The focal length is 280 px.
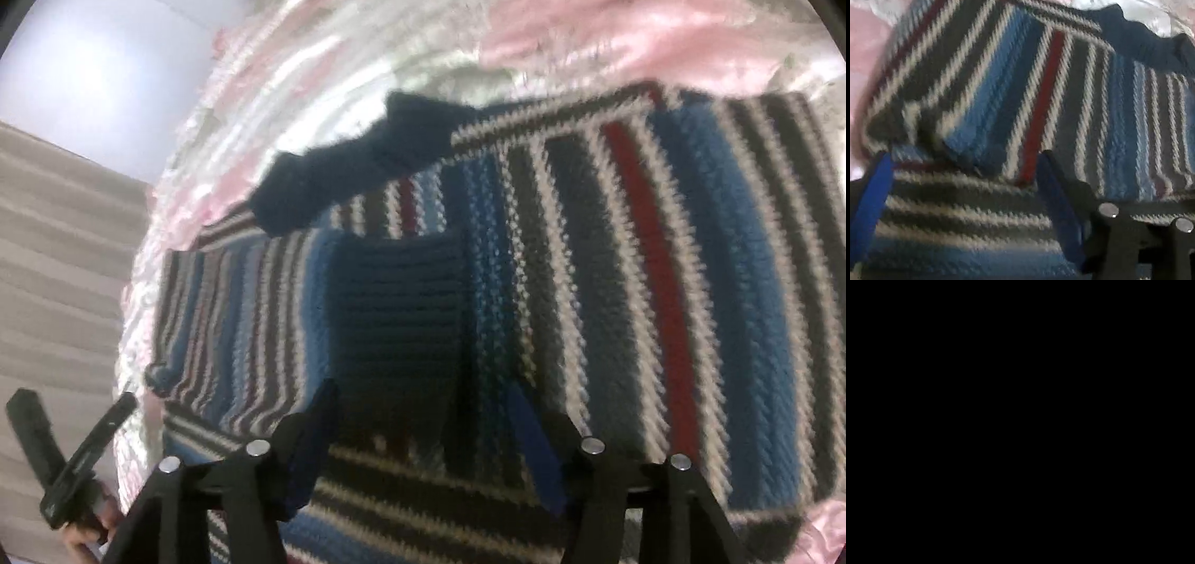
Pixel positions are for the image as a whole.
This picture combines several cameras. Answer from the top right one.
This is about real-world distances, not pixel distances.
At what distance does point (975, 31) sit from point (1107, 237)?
18.7cm

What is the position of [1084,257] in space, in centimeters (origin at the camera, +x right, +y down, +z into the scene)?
(1.9, 3.4, 7.4)

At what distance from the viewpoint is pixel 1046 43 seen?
23.7cm

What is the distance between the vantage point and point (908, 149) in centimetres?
16.3

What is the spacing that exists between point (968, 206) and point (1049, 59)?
0.454ft

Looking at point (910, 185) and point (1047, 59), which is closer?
point (910, 185)

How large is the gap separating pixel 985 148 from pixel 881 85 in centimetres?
8.1

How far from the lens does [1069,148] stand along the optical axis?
0.20 metres

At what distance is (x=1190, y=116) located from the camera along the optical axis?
0.27 metres

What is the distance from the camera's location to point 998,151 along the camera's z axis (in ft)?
0.60

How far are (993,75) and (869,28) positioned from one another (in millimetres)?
116

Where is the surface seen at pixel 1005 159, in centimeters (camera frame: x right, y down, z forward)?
(-1.1, 1.3, 18.2)

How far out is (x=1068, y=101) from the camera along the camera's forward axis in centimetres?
22.0

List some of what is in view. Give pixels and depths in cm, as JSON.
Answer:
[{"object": "small knit sweater", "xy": [1053, 85], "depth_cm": 22.1}]

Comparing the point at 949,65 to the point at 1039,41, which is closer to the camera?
the point at 949,65

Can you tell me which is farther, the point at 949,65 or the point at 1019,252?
the point at 949,65

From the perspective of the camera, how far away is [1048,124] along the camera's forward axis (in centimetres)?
20.5

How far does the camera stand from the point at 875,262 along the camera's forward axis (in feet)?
0.44
